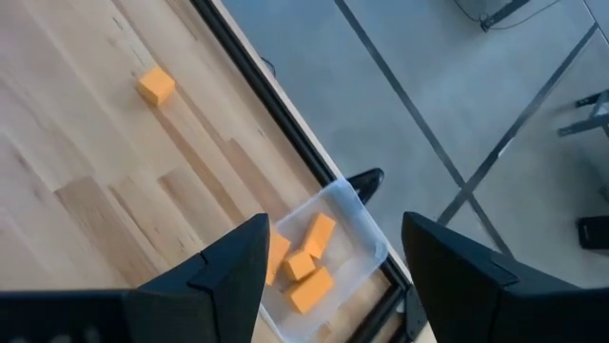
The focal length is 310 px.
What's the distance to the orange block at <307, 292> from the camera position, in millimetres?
399 millimeters

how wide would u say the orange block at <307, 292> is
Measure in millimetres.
34 millimeters

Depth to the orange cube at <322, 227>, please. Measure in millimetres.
445 millimeters

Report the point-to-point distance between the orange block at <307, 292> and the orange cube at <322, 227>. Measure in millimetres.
91 millimeters

